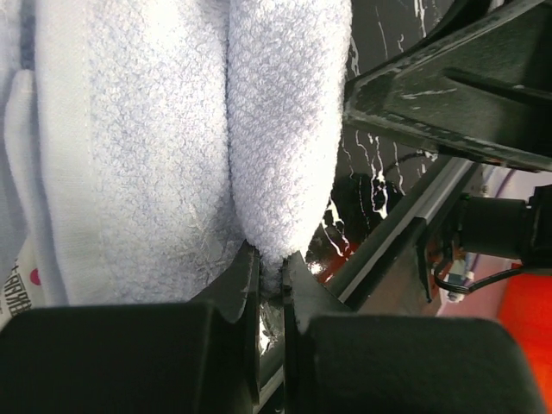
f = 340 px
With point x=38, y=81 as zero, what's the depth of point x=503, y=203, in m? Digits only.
0.244

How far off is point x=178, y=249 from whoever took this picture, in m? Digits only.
0.136

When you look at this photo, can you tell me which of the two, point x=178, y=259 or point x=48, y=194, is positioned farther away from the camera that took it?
point x=178, y=259

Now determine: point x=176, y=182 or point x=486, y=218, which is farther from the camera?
point x=486, y=218

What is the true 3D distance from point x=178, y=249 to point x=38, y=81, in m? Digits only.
0.073

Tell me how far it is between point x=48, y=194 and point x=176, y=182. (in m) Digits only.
0.043

